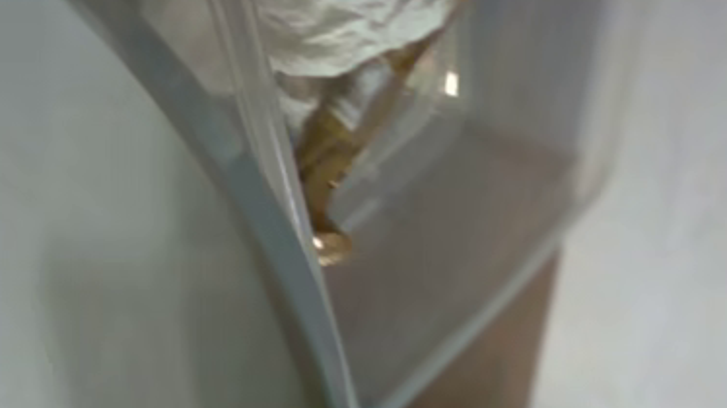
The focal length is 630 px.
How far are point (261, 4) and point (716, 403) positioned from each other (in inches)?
25.53

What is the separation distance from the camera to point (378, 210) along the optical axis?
1.104ft

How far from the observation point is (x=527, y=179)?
315 millimetres

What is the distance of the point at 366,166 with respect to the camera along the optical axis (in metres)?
0.33

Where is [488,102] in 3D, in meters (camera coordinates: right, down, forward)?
(0.069, -0.056, 0.353)

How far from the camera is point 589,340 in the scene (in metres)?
0.73

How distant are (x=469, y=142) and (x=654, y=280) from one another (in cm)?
35.9

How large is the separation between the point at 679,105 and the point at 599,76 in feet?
0.22

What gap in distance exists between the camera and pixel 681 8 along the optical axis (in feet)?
1.48

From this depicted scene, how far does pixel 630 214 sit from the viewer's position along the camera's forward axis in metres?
0.59

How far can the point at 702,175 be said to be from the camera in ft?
1.68

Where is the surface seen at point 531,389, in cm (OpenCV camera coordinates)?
(21.3, 23.6, 79.4)

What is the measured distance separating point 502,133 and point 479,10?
0.07 metres

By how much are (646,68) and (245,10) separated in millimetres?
390

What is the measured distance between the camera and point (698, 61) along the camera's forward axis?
46.3 centimetres

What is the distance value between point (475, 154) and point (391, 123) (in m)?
0.05

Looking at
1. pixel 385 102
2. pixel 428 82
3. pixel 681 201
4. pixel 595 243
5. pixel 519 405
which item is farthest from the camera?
pixel 519 405

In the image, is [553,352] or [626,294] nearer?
[626,294]

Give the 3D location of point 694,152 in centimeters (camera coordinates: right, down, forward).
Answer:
(26.4, -4.1, 50.6)

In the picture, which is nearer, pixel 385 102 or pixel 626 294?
pixel 385 102

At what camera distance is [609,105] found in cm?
53.9

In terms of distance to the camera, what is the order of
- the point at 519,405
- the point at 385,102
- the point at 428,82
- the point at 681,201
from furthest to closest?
the point at 519,405, the point at 681,201, the point at 428,82, the point at 385,102

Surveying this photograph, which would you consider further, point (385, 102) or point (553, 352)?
point (553, 352)
